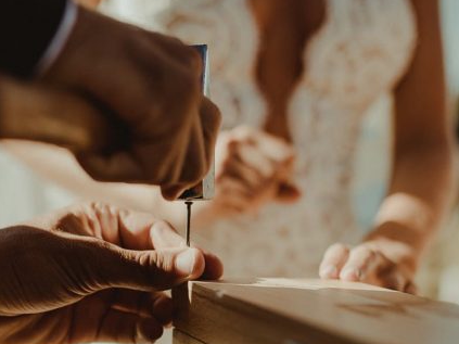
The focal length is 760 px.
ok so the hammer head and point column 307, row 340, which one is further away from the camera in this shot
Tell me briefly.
the hammer head
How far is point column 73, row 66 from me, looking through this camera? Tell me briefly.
The camera is 297 mm from point column 73, row 66.
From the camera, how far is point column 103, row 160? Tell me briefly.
That's 317 mm.
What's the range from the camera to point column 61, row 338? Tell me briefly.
It's 531 mm away.
